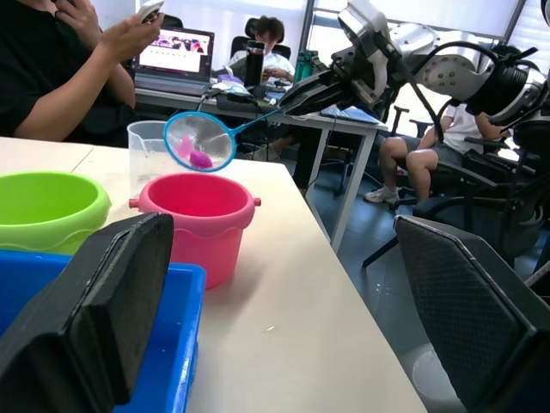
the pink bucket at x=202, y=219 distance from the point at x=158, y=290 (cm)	24.1
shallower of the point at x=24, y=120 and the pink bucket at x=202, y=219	pink bucket at x=202, y=219
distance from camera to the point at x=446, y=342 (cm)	7.6
